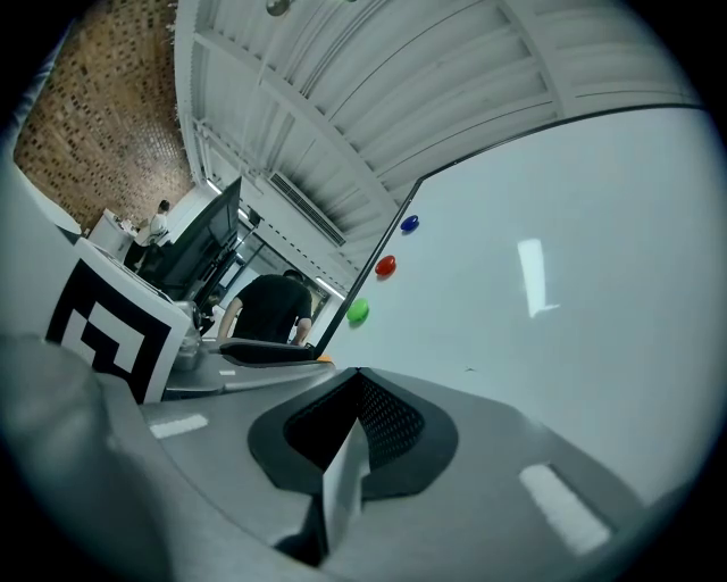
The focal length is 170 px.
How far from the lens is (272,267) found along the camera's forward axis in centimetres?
364.7

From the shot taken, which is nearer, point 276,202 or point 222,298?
point 276,202

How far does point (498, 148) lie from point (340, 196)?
6.862 ft

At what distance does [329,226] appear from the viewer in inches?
91.13

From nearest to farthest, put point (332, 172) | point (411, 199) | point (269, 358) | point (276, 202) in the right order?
point (269, 358)
point (411, 199)
point (332, 172)
point (276, 202)

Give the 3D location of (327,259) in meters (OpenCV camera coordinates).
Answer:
(-0.589, -0.488, 3.096)

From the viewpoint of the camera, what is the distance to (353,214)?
2.199 metres

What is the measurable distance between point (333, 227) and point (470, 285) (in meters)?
2.405

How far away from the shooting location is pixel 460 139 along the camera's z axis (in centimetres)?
92.3

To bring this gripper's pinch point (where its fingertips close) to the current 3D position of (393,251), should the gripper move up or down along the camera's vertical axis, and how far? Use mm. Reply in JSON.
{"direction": "up", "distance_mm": 100}

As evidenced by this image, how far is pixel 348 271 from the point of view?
10.811 feet

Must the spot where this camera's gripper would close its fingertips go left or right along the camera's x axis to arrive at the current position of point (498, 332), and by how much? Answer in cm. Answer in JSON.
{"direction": "right", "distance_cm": 8.8}

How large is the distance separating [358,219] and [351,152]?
93.7 centimetres

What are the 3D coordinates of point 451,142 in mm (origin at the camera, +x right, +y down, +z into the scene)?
(687, -1080, 979)

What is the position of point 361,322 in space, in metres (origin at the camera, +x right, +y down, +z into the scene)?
(0.002, 0.039, 0.184)

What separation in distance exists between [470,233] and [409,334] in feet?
0.371

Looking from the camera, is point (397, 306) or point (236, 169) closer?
point (397, 306)

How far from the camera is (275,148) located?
1.703m

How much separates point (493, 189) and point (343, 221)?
8.018 feet

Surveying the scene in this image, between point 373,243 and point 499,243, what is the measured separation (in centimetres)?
249.8

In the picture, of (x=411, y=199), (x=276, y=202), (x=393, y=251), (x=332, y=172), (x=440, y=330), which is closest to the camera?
(x=440, y=330)

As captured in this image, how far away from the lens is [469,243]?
0.140m

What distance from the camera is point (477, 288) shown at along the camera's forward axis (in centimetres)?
11.1

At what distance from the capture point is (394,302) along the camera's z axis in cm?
16.6

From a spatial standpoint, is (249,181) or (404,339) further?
(249,181)

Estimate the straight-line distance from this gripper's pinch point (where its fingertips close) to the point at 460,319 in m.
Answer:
0.082

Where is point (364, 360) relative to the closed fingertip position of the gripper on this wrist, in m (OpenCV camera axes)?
(0.011, 0.014, 0.040)
